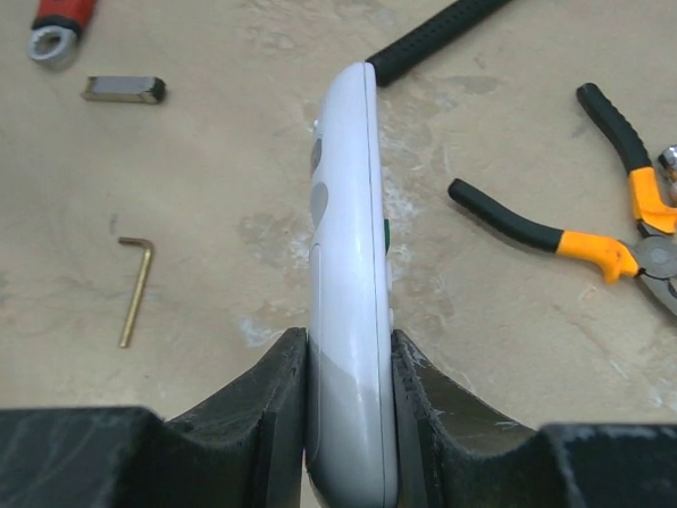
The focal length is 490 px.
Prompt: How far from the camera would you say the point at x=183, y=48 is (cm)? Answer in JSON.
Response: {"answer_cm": 33.4}

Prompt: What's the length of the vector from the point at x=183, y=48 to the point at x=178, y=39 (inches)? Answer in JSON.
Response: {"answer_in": 0.4}

